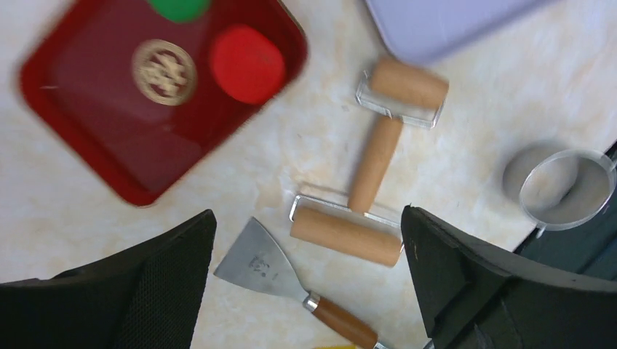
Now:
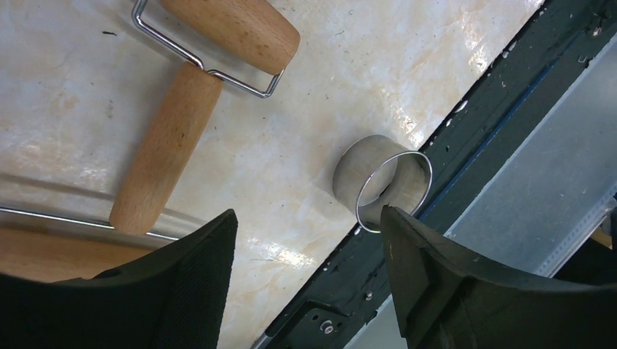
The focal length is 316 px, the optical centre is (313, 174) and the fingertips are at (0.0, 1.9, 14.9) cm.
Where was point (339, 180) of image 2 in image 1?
[509, 183]
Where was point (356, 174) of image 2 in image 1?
[521, 177]
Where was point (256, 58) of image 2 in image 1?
[421, 104]
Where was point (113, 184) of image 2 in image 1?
[348, 187]
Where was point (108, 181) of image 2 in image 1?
[346, 185]
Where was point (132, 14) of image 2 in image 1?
[355, 96]
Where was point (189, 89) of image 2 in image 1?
[384, 129]
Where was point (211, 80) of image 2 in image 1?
[396, 122]
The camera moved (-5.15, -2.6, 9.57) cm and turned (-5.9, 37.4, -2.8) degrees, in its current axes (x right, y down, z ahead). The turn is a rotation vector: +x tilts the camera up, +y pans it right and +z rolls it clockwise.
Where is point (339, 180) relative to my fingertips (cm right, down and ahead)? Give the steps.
In image 1: (509, 183)
Lens distortion: small
Corrected for the turn = (509, 183) rotated by (5.9, -37.4, 2.8) degrees = (282, 154)
Parallax in x = 282 − 339 = -57 px
Pixels from centre = 282 − 313 = -31 px
Depth = (focal length × move right − pixels from centre × move ahead) / parallax = (316 × (-5.15) − (-31) × 9.57) / (-57) = (-1627.4 − (-296.67)) / (-57) = -1330.73 / (-57) = 23.3 cm
Right of the camera = (x − centre x) × depth / focal length = (339 − 313) × 23.3 / 316 = 1.9 cm
Down from the camera = (y − centre y) × depth / focal length = (180 − 174) × 23.3 / 316 = 0.4 cm
From the fingertips = (right, down, depth) − fingertips = (1.9, 0.4, 23.3) − (0.0, 1.9, 14.9) = (1.9, -1.5, 8.4) cm
If I closed now, would that point be between the fingertips? no
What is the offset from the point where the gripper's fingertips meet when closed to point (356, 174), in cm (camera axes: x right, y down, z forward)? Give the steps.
In image 1: (521, 177)
Lens distortion: small
Corrected for the turn = (521, 177) rotated by (5.9, -37.4, 2.8) degrees = (291, 149)
Parallax in x = 291 − 356 = -65 px
Pixels from centre = 291 − 313 = -22 px
Depth = (focal length × move right − pixels from centre × move ahead) / parallax = (316 × (-5.15) − (-22) × 9.57) / (-65) = (-1627.4 − (-210.54)) / (-65) = -1416.86 / (-65) = 21.8 cm
Right of the camera = (x − centre x) × depth / focal length = (356 − 313) × 21.8 / 316 = 3.0 cm
Down from the camera = (y − centre y) × depth / focal length = (174 − 174) × 21.8 / 316 = 0.0 cm
From the fingertips = (right, down, depth) − fingertips = (3.0, 0.0, 21.8) − (0.0, 1.9, 14.9) = (3.0, -1.9, 6.9) cm
If I closed now, would that point be between the fingertips? no
